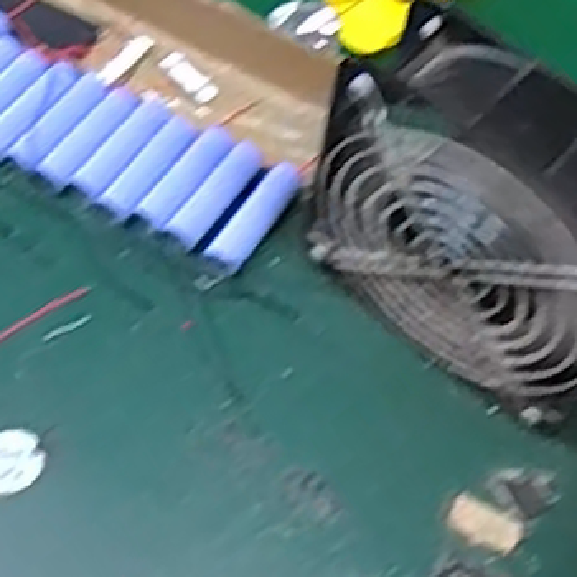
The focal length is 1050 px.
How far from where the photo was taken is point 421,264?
0.452 metres

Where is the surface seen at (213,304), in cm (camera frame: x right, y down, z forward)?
(-3.6, 0.7, 50.9)

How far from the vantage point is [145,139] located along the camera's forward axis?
0.543m

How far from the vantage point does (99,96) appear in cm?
55.8

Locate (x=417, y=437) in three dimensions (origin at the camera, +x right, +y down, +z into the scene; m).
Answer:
(0.058, 0.067, 0.486)

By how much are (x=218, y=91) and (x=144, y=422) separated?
0.195 m

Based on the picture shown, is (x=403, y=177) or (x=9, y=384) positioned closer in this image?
(x=403, y=177)

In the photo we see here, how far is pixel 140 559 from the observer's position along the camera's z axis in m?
0.447

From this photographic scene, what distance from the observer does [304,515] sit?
1.522 feet

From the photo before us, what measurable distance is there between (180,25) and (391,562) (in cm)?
30.1

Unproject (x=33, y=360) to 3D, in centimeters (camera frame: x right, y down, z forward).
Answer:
(-11.8, 3.3, 48.9)

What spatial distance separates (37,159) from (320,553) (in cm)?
24.2

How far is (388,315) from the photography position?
495 mm

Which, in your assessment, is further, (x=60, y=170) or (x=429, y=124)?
(x=60, y=170)

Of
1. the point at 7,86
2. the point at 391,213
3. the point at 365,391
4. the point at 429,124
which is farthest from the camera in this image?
the point at 7,86

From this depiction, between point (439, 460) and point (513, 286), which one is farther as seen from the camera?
point (439, 460)

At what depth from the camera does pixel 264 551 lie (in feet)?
1.492

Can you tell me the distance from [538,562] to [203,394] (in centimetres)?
16.1

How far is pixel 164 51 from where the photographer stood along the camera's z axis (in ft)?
1.894

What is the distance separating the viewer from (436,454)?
0.482m

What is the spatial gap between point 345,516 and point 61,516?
121 mm

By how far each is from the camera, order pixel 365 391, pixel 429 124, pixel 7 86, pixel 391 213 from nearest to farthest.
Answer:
1. pixel 429 124
2. pixel 391 213
3. pixel 365 391
4. pixel 7 86
